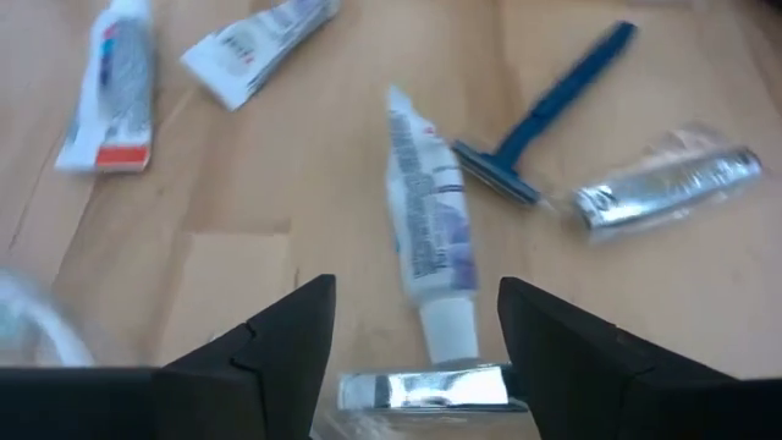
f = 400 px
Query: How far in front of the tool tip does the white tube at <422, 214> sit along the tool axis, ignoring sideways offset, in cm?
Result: 3.2 cm from the fingertips.
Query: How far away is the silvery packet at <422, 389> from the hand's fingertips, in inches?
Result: Close to 1.4 in.
